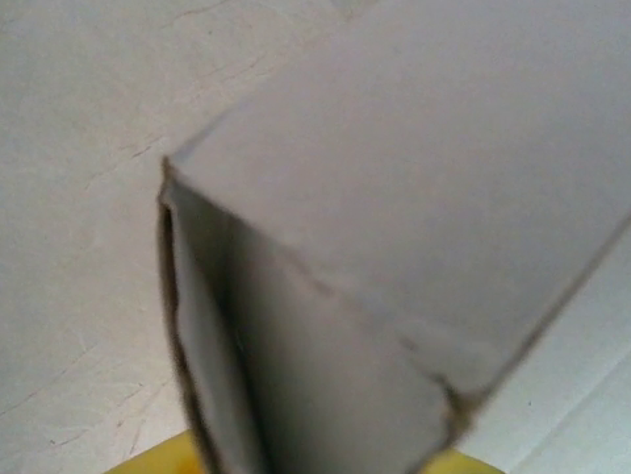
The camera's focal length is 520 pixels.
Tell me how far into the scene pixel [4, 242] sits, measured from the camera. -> roughly 7.2 inches
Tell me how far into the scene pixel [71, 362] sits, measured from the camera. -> roughly 7.6 inches
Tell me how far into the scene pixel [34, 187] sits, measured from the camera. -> roughly 7.4 inches
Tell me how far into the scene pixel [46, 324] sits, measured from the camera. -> roughly 7.5 inches
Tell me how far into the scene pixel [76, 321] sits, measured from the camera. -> roughly 7.7 inches
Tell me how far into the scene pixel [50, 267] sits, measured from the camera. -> roughly 7.5 inches
